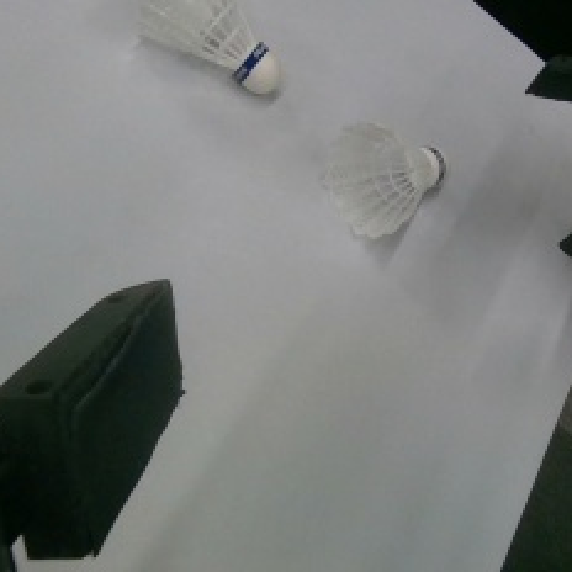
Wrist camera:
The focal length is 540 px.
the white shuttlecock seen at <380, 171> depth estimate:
13 in
